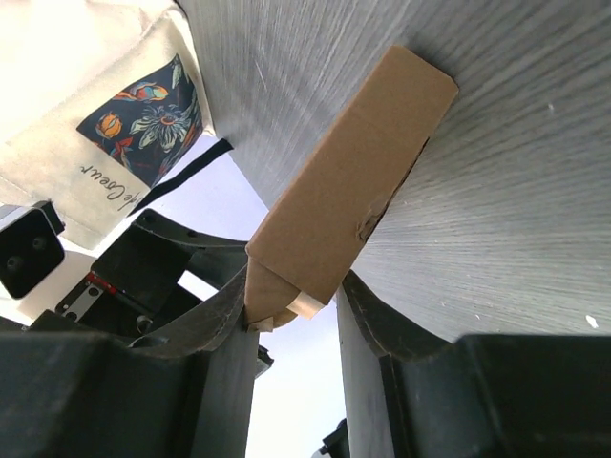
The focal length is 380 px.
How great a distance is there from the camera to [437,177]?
0.160 meters

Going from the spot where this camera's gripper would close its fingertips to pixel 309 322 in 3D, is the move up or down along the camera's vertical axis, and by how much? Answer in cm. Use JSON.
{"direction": "down", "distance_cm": 17.3}

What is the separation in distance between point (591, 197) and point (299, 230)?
0.082m

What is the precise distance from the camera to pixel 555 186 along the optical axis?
0.110m

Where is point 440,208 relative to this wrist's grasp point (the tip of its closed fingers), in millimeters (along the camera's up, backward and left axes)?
(27, -24, -65)

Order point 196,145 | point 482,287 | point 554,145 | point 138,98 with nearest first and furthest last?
1. point 554,145
2. point 482,287
3. point 138,98
4. point 196,145

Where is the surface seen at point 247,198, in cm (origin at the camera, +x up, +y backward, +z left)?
(5.8, -73.5, 11.6)

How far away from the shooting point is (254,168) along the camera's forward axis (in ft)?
1.757

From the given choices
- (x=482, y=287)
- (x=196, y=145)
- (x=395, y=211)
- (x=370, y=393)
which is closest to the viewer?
(x=370, y=393)

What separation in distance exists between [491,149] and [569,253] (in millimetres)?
43

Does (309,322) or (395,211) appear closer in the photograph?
(395,211)

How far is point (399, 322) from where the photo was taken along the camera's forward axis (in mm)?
88

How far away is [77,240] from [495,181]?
43.2 cm

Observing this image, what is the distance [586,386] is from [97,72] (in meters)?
0.416

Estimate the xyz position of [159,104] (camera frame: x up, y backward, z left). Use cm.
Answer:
(13.9, -41.7, 16.5)

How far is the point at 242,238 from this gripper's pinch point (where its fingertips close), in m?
0.595

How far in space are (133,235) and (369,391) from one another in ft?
0.757

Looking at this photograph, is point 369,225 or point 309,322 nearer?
point 369,225

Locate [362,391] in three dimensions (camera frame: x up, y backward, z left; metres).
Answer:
(-0.033, -0.076, -0.011)

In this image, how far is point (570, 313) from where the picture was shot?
14.0 cm

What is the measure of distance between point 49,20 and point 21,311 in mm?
276

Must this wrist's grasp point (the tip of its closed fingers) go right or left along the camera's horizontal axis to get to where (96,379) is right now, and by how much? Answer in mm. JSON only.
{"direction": "left", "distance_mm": 17}

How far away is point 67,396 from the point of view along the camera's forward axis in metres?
0.031

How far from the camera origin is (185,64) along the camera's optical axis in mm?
407

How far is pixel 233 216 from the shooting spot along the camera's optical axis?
2.392ft

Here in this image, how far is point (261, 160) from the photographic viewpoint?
1.514ft

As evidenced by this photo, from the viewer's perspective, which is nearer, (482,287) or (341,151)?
(341,151)
